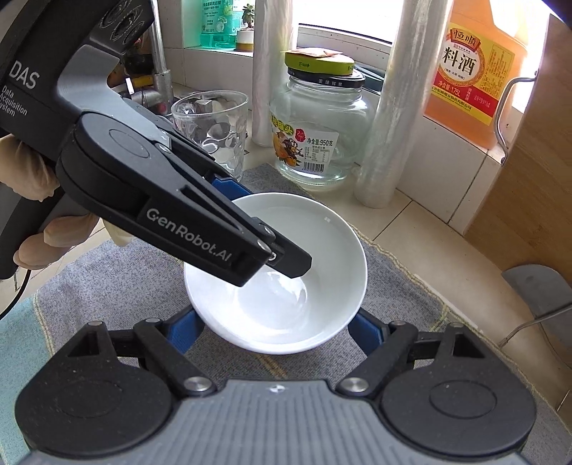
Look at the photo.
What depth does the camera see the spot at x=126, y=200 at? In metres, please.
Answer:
Estimated at 0.062 metres.
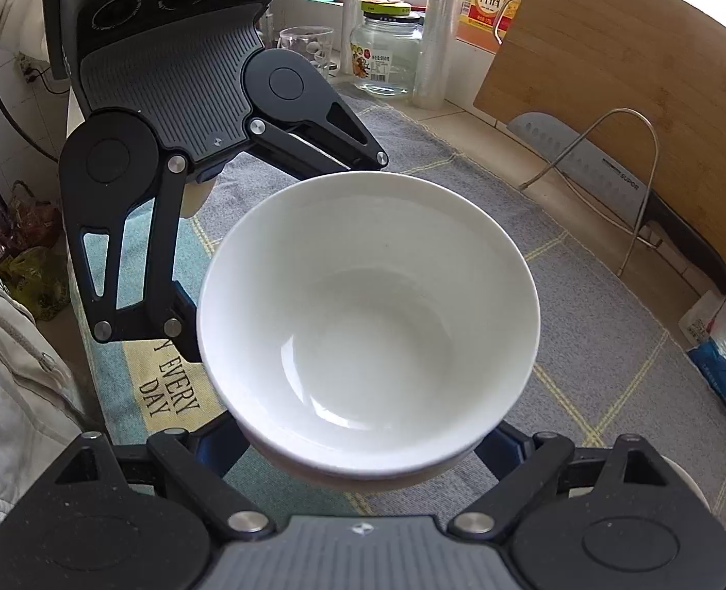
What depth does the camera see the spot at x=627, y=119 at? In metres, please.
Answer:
Estimated at 0.281 metres.
